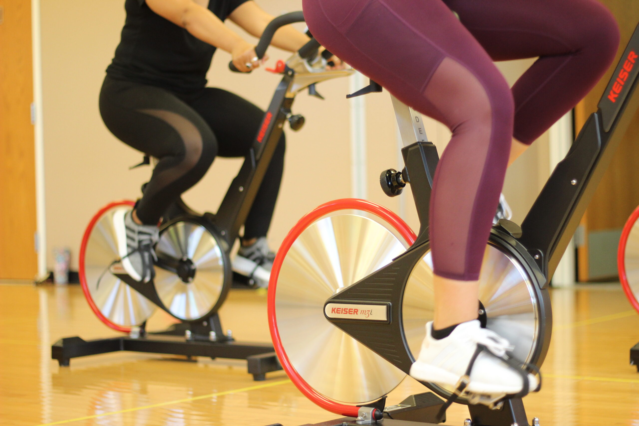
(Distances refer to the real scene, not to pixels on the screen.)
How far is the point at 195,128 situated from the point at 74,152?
677 centimetres

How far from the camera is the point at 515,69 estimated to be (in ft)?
25.9

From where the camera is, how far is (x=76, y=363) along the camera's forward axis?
4605 mm

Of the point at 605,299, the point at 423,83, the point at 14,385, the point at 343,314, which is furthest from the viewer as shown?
the point at 605,299

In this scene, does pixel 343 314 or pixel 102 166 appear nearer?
pixel 343 314

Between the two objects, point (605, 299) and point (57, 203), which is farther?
point (57, 203)

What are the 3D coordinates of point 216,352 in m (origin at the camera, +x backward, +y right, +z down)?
(-4.36, -0.31, 0.42)

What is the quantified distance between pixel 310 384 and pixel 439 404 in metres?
0.35

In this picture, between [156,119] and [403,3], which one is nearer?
[403,3]

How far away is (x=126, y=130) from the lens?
14.4 ft

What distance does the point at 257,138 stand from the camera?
14.3ft

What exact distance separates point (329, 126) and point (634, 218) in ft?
15.3

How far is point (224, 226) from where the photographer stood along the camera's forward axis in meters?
4.45

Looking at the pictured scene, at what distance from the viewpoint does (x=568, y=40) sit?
2.21 metres

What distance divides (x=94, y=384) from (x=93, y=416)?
0.78 meters

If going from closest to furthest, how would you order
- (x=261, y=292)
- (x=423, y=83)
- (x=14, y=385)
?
(x=423, y=83) → (x=14, y=385) → (x=261, y=292)

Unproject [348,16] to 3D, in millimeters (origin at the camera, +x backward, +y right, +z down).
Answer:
(-2100, 43, -289)

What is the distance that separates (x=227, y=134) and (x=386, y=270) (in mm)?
2159

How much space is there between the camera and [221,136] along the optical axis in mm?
4602

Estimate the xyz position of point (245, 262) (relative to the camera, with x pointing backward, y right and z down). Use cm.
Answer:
(-455, -24, 16)

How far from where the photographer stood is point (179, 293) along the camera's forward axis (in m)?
4.59

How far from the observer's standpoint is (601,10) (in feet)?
7.32

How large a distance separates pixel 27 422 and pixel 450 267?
4.60 ft
